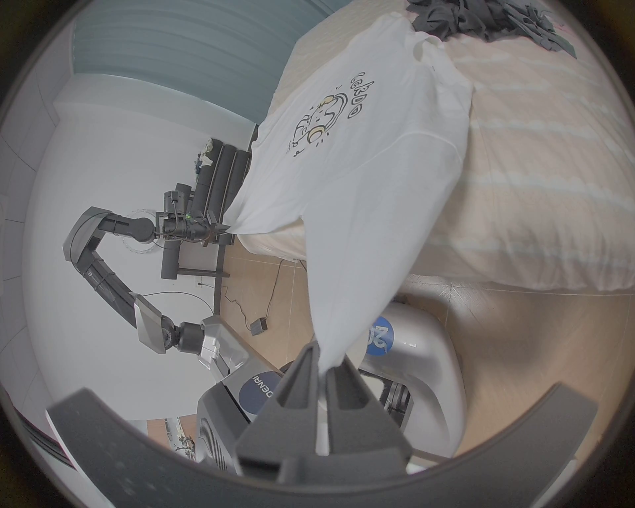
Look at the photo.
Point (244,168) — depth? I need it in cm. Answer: It's about 188.1 cm away.
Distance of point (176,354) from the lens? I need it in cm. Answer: About 150.3 cm from the camera.
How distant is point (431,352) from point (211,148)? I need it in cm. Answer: Just about 236.9 cm.
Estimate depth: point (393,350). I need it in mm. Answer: I'd estimate 333 mm.
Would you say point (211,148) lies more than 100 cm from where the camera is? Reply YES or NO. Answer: YES
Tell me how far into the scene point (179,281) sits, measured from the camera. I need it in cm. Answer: I'd estimate 164.9 cm.
